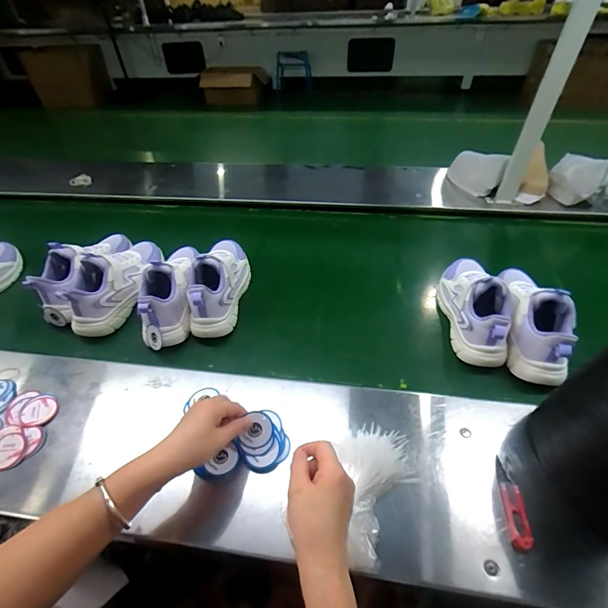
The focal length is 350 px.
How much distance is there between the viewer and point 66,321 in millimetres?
664

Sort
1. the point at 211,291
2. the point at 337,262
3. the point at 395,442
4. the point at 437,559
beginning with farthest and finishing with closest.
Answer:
1. the point at 337,262
2. the point at 211,291
3. the point at 395,442
4. the point at 437,559

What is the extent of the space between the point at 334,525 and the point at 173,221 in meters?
0.942

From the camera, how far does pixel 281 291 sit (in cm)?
73.3

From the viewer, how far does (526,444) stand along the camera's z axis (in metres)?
0.474

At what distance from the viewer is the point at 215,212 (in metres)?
1.016

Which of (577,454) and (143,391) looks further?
(143,391)

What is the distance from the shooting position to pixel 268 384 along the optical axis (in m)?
0.554

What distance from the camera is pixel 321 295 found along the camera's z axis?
719 mm

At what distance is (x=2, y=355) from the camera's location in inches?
23.70

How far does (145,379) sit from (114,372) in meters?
0.061

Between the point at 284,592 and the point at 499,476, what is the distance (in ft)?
0.993

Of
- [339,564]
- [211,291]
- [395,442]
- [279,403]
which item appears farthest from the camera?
[211,291]

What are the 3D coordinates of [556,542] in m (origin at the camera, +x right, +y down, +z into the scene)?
(0.287, 0.271, 0.392)

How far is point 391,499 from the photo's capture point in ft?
1.384

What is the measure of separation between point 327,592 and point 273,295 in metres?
0.522

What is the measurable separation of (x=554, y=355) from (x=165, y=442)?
546 mm

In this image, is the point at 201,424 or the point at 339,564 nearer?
the point at 339,564

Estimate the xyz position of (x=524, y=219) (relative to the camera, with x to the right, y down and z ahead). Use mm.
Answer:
(566, -215, 885)

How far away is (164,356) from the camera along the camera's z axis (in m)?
0.633

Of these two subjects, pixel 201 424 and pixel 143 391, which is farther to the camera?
pixel 143 391

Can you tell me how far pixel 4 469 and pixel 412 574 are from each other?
1.747ft

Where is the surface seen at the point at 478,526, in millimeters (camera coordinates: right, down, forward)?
(204, 260, 403)
